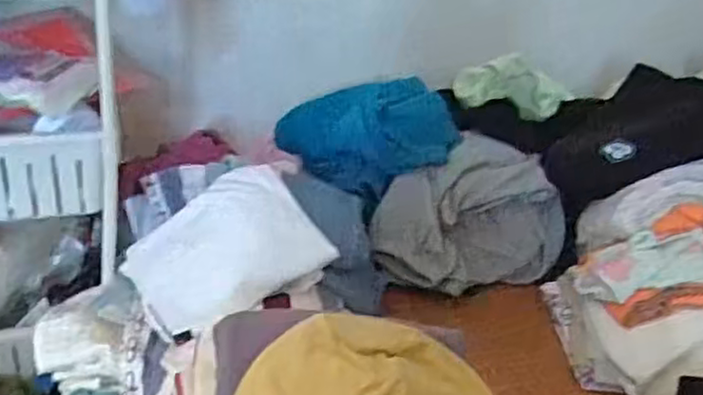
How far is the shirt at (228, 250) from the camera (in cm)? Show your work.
Edges: (141, 303), (302, 208)
Physical size ~ 23.6 cm
Size in the image = sqrt((302 - 141)**2 + (303 - 208)**2) = 187 px
Focal length ~ 690 px
Depth = focal length * physical size / size in the image = 690 * 23.6 / 187 = 87.1 cm
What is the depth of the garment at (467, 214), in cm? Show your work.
Edges: (368, 226), (565, 226)
Physical size ~ 31.0 cm
Size in the image = 565 - 368 = 197 px
Depth = focal length * physical size / size in the image = 690 * 31.0 / 197 = 108.6 cm
